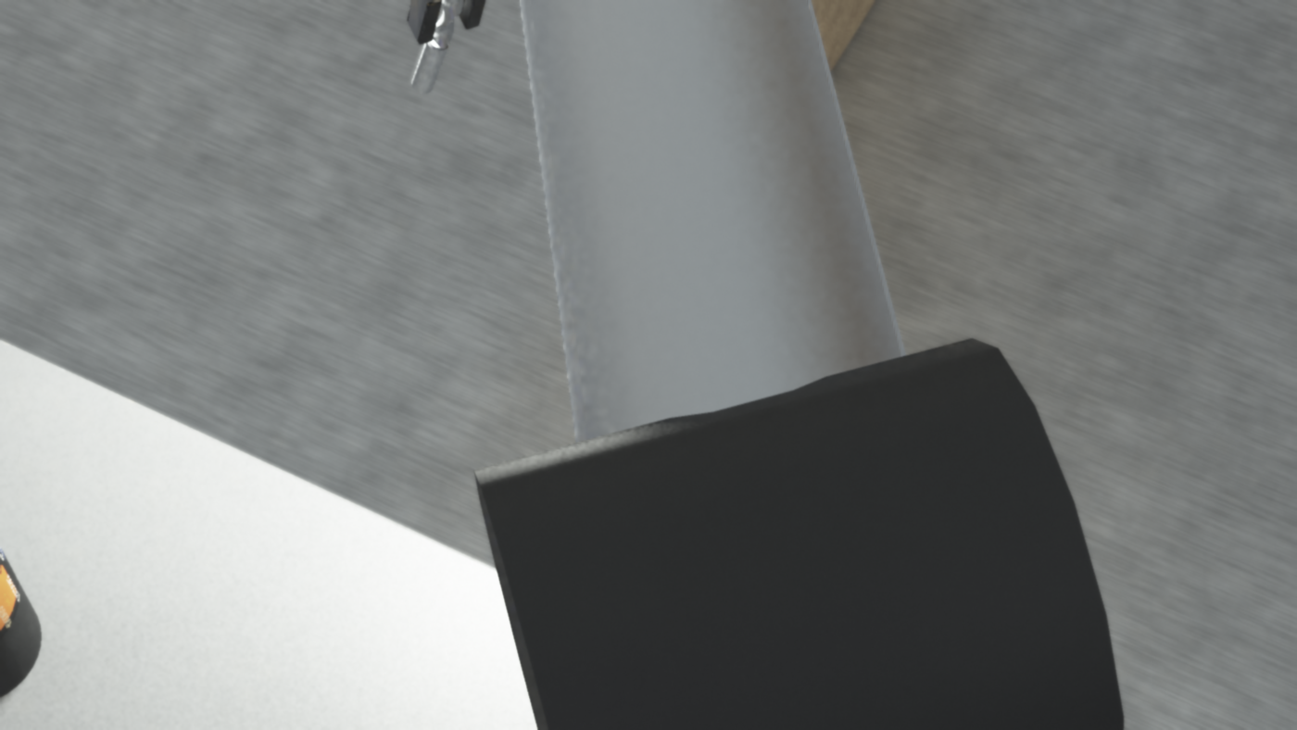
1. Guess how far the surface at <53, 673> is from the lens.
Maybe 1.21 m.
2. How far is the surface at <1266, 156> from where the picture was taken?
It's 2.43 m away.
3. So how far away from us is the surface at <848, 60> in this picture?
The camera is 2.52 m from the surface at <848, 60>.
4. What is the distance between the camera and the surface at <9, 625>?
It's roughly 1.18 m from the lens.
